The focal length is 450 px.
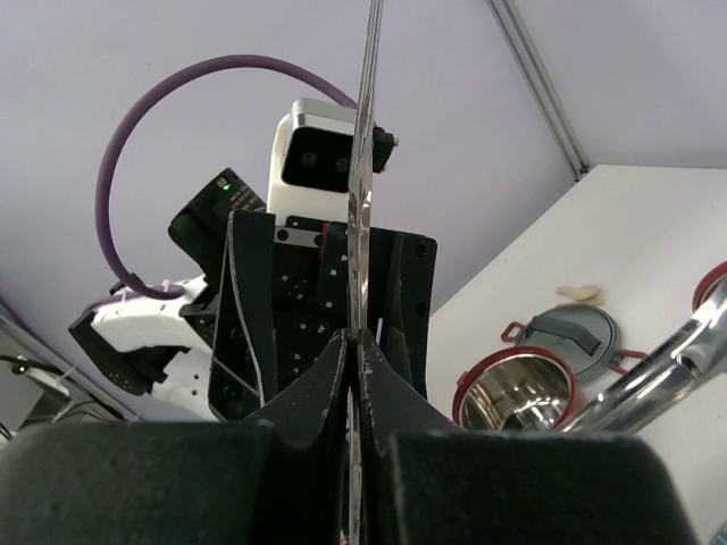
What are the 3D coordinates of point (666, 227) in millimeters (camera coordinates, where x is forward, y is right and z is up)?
(674, 464, 75)

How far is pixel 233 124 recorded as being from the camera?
734 millimetres

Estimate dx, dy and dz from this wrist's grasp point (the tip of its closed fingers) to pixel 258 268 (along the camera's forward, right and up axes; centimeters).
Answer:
(5.6, -4.5, 2.4)

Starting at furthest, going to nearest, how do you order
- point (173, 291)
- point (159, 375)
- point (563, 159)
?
point (563, 159)
point (159, 375)
point (173, 291)

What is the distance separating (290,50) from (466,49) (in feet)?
1.107

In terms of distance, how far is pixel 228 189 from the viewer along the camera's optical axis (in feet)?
0.957

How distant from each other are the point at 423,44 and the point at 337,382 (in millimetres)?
847

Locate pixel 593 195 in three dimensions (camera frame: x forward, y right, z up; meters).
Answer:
(0.848, 0.442, 0.155)

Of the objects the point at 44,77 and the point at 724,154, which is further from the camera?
the point at 724,154

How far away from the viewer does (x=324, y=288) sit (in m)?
0.233

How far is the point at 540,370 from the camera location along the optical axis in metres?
0.530

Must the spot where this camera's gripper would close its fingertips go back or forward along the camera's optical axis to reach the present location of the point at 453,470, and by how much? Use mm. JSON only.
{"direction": "back", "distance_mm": 117}

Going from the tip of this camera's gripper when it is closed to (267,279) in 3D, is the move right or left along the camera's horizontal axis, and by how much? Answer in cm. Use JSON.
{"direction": "left", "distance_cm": 4.0}

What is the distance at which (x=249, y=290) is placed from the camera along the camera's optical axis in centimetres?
20.1

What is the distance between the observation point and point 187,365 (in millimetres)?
538

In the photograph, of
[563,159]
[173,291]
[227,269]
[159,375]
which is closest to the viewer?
[227,269]

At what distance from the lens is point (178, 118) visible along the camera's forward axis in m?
0.705

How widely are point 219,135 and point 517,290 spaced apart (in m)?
0.570

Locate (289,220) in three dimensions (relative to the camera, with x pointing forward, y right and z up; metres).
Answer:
(0.237, -0.039, 0.029)

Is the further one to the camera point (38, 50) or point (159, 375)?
point (38, 50)

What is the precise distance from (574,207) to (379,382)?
87.8 cm

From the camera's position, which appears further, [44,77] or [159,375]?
[44,77]

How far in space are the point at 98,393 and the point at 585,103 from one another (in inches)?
40.78

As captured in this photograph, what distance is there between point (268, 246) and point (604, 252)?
26.30 inches

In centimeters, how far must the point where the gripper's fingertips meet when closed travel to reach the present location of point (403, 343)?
7.0

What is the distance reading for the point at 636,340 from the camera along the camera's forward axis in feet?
1.842

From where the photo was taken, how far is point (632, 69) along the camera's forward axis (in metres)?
0.723
